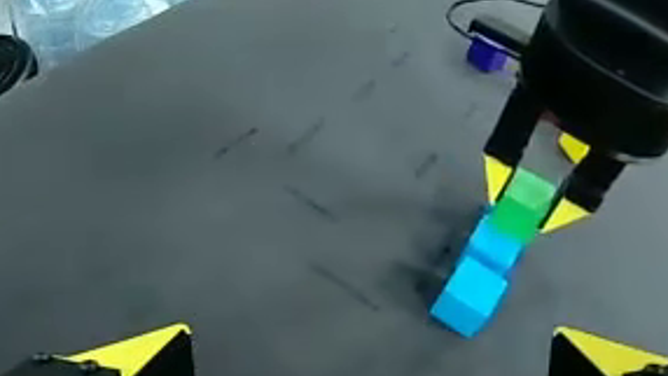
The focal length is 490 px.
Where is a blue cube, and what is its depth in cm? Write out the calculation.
Pixel: (470, 297)
Edges: (452, 327), (487, 269)
Apparent span = sqrt((487 - 452)**2 + (327 - 269)**2) = 68 px
Real span ~ 3.9 cm
Distance from the camera = focal length * real span / apparent span = 490 * 3.9 / 68 = 28.1 cm
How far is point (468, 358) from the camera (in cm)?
26.6
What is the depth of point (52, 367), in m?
0.067
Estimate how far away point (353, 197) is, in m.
0.335
